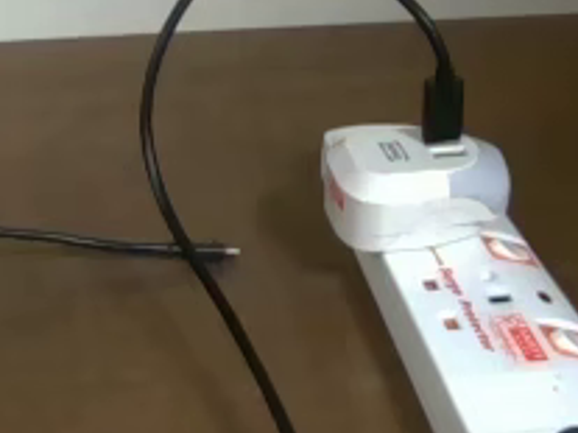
Does the spot at pixel 487,9 fall at a range of less than 40 centimetres from the camera?
(A) No
(B) Yes
(A) No

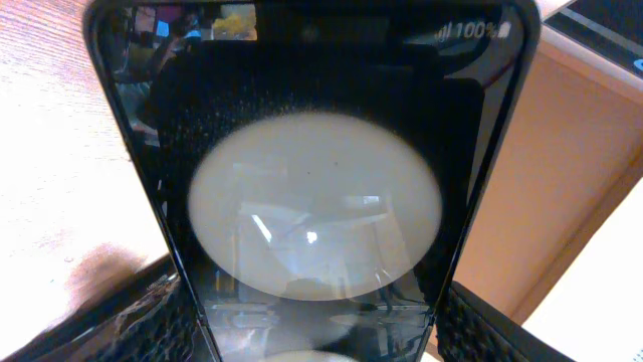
Does the spot at pixel 498,309 fall at a range of less than 50 centimetres from the camera?
(A) No
(B) Yes
(A) No

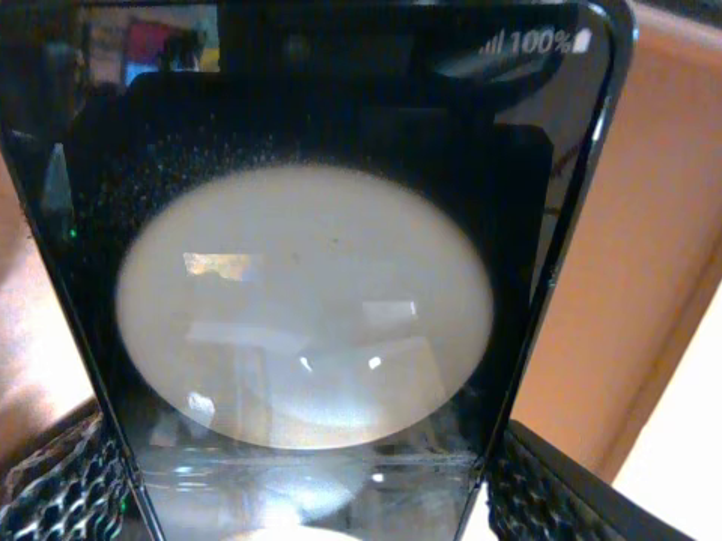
Does the spot at pixel 567,389 fall at a range of less than 50 centimetres from the camera?
(A) No
(B) Yes
(A) No

